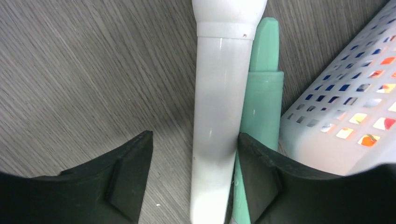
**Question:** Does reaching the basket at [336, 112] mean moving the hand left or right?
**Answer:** right

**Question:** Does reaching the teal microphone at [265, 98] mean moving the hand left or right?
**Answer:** right

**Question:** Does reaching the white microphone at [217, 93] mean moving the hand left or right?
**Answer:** right

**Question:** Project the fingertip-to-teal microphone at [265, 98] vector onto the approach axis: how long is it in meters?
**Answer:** 0.016 metres

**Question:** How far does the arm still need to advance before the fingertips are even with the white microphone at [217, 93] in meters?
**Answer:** 0.009 metres

